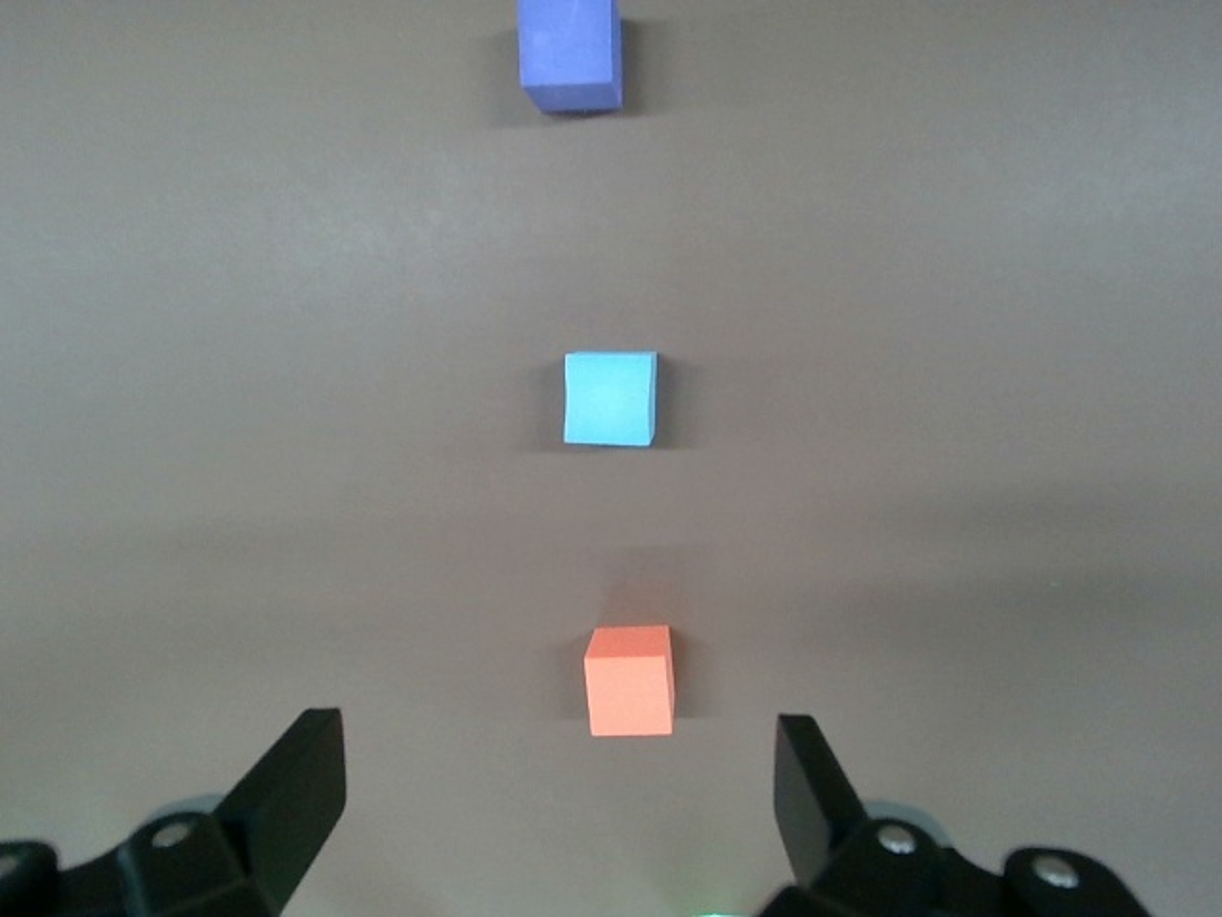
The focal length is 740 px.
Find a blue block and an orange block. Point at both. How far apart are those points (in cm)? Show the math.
Blue block: pixel (611, 400), depth: about 51.5 cm
Orange block: pixel (631, 681), depth: about 54.7 cm
Difference across the image: about 20.5 cm
Depth difference = 54.7 - 51.5 = 3.2 cm
Straight-line distance = sqrt(difference across the image^2 + depth difference^2) = sqrt(20.5^2 + 3.2^2) = 20.7 cm
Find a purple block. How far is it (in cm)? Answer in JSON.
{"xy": [569, 52], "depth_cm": 46.6}
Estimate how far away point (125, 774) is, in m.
0.679
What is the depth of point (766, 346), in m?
0.546
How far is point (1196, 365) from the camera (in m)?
0.518
